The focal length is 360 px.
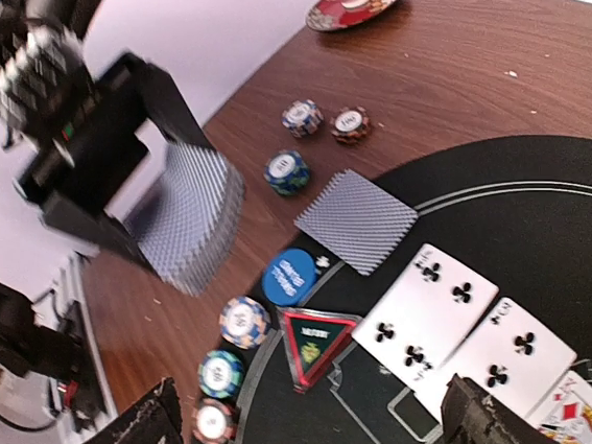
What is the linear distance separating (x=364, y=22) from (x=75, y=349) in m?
0.585

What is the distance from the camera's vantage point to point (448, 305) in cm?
21.2

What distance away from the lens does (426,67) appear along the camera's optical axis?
1.090 feet

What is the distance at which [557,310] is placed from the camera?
0.172 m

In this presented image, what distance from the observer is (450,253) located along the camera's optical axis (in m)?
0.229

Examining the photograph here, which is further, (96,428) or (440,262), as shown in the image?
(96,428)

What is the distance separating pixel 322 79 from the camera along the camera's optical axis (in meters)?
0.410

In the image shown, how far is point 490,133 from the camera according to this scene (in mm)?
258

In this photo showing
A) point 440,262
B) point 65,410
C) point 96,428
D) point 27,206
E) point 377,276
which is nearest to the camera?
point 440,262

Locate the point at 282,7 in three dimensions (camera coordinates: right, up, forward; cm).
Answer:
(-2.7, 37.5, 54.4)

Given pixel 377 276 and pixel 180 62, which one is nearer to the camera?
pixel 377 276

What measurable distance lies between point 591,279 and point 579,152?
0.335ft

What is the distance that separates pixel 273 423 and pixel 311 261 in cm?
13.0

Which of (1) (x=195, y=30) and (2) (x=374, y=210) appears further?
(1) (x=195, y=30)

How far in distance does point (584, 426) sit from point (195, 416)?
27.6 centimetres

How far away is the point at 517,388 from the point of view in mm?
164

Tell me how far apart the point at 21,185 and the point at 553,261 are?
31.5cm

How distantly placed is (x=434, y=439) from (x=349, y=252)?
14.9 cm

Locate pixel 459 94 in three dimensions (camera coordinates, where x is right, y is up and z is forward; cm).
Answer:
(15.3, 11.9, 29.3)

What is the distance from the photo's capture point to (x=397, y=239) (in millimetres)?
253

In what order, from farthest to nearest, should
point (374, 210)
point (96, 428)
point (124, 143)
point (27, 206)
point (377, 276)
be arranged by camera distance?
point (27, 206) > point (96, 428) > point (374, 210) > point (377, 276) > point (124, 143)

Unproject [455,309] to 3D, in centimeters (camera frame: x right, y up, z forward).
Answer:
(10.3, -5.7, 20.9)

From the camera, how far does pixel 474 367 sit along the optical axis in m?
0.184
